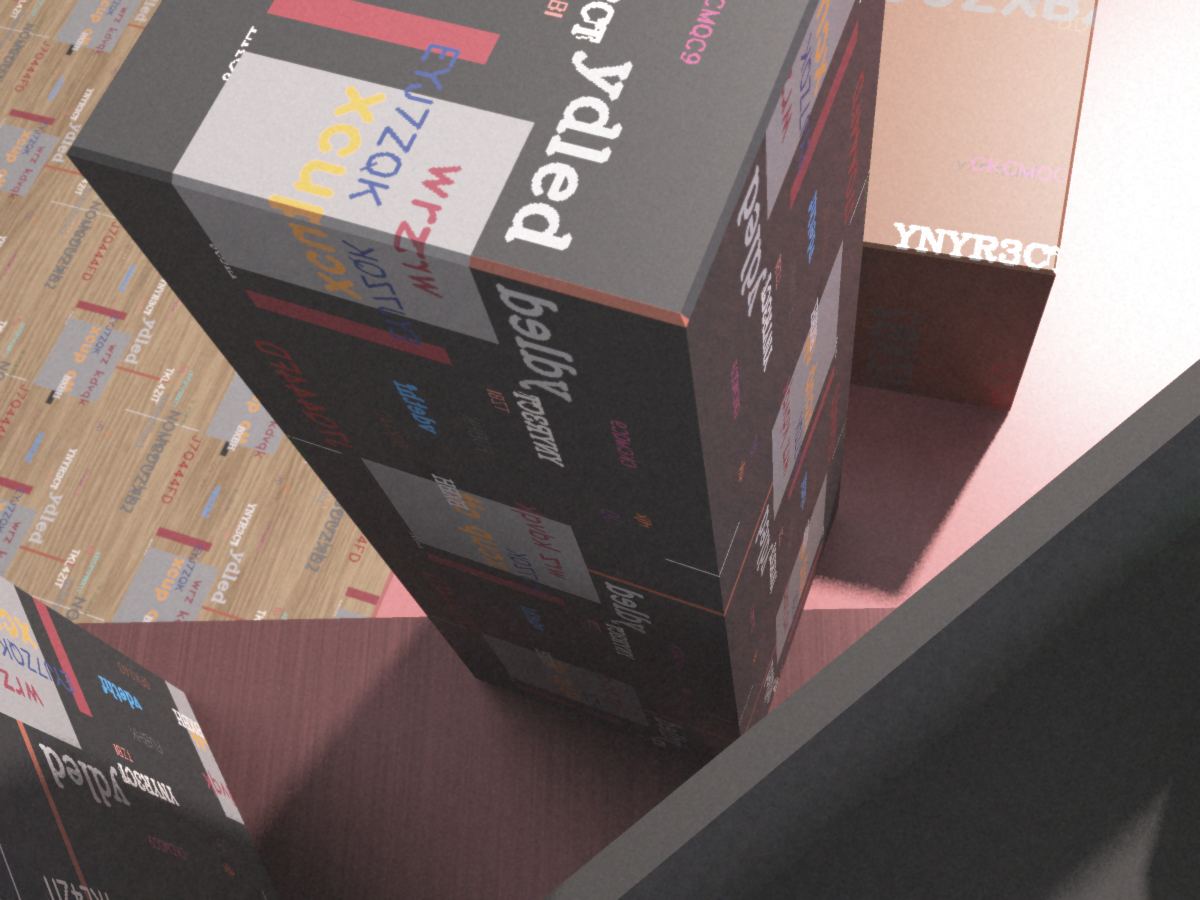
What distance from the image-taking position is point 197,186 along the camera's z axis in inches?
5.41

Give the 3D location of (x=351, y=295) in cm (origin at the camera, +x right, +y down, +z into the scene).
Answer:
(-2.7, -1.7, 14.7)

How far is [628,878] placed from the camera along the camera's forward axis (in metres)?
0.191

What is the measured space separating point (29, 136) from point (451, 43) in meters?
1.664

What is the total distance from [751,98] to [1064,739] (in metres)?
0.217

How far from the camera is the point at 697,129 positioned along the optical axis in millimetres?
132

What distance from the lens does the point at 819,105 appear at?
155 mm

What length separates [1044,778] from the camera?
30.2 centimetres

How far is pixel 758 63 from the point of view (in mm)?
135

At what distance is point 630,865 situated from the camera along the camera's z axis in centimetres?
19.2

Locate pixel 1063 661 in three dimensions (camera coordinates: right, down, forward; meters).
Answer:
(0.105, 0.048, 0.312)

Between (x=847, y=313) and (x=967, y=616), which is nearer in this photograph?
(x=967, y=616)

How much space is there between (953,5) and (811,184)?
0.174 m

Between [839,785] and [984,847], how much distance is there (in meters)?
0.063

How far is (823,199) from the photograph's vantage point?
6.96 inches

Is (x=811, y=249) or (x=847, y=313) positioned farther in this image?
(x=847, y=313)

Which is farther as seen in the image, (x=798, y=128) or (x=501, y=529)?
(x=501, y=529)
